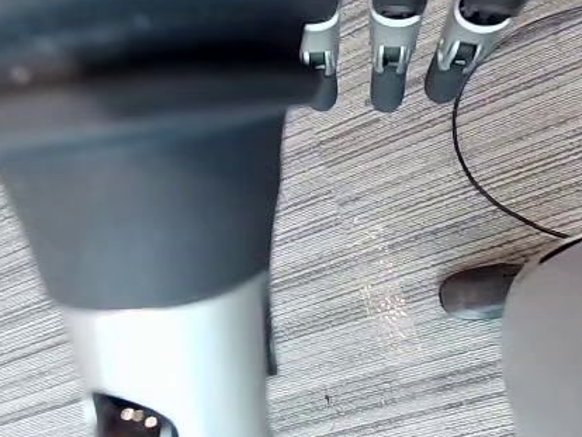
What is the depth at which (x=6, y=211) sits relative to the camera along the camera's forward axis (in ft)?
2.96

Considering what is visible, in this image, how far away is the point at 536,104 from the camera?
0.58m

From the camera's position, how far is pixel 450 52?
0.17 meters

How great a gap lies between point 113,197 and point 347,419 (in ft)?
2.21

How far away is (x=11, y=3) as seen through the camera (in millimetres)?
39

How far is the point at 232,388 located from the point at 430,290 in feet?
1.96

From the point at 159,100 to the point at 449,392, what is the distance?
2.139 feet

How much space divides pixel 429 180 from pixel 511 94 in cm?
17.1

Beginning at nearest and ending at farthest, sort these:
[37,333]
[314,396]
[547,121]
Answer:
1. [547,121]
2. [314,396]
3. [37,333]

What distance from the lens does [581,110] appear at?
1.821ft

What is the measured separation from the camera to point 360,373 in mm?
636

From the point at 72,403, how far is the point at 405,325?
0.60 meters

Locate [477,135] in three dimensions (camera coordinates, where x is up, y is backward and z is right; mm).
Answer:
(123, -601, 275)

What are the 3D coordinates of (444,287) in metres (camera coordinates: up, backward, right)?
(-0.098, -0.594, 0.220)

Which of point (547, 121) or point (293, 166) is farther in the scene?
point (293, 166)

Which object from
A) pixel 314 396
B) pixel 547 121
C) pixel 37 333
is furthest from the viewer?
pixel 37 333

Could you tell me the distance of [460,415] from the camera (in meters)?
0.58

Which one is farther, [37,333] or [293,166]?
[37,333]

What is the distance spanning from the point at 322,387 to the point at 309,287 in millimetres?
151

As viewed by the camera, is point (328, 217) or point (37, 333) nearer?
point (328, 217)

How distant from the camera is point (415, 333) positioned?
613mm

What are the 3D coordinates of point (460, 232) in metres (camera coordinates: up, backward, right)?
(-0.020, -0.601, 0.247)

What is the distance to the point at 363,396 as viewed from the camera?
0.63 m
